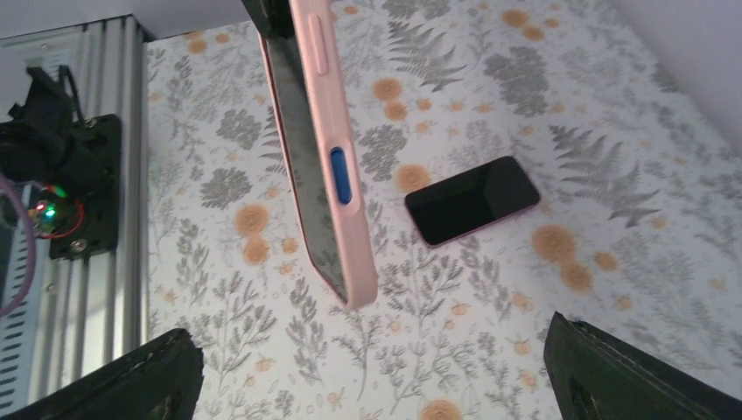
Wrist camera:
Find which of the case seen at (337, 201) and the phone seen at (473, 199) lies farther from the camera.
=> I think the phone.
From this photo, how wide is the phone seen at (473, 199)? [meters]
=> Roughly 0.069 m.
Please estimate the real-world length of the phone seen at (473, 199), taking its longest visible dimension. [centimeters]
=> Looks like 14.6 cm.
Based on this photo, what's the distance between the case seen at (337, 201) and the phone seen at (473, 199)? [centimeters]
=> About 33.6 cm.
